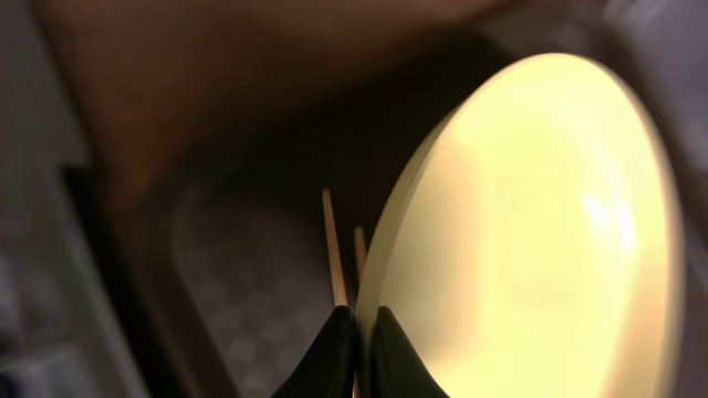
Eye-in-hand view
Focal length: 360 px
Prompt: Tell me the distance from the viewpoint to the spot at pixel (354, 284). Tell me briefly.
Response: The spot at pixel (354, 284) lies at roughly 0.192 m from the camera.

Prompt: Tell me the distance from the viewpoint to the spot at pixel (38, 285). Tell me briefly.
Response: The spot at pixel (38, 285) lies at roughly 0.131 m from the camera.

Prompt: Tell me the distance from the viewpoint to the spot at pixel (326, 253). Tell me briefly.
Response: The spot at pixel (326, 253) lies at roughly 0.191 m from the camera.

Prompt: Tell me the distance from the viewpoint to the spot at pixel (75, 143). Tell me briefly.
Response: The spot at pixel (75, 143) lies at roughly 0.179 m from the camera.

